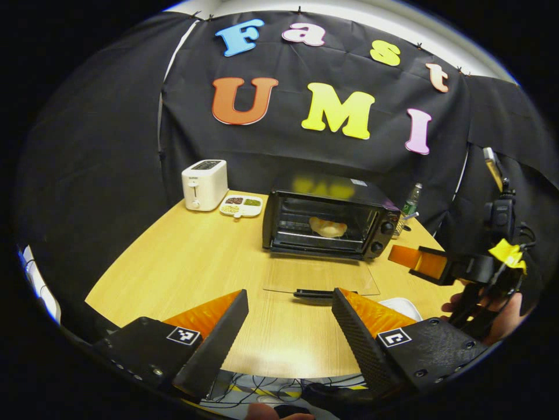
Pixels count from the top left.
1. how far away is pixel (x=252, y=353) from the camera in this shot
Depth: 8.2 in.
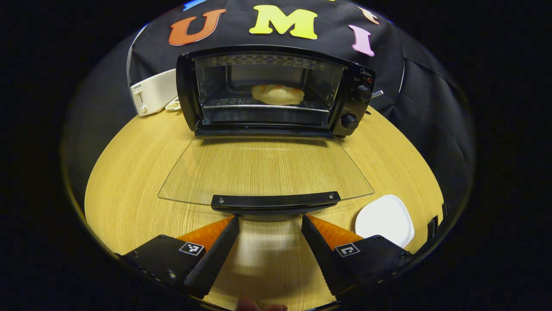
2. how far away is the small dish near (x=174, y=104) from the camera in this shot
Depth: 12.9 in.
